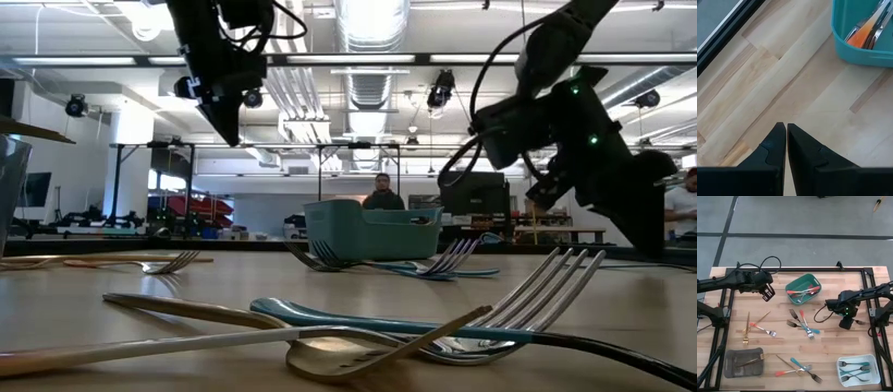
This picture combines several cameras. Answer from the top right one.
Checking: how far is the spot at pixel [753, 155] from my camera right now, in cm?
approx. 6.4 centimeters
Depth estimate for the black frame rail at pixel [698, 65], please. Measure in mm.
approx. 285 millimeters
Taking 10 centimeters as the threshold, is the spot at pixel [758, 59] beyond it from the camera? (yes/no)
yes
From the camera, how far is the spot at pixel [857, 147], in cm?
approx. 26.2 centimeters
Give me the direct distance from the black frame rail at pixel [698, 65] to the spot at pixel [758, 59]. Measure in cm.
approx. 10.6 centimeters
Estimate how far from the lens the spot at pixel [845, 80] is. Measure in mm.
approx. 278 millimeters
